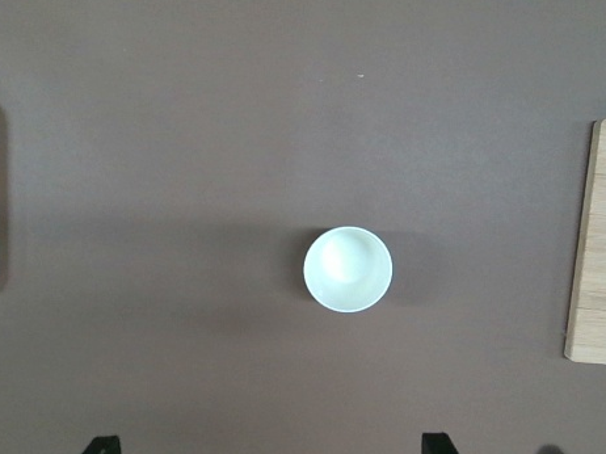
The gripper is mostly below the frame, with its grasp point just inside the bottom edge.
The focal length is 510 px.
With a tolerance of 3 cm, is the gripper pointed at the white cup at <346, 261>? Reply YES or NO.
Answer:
NO
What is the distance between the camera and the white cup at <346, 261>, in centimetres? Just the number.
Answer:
51.7
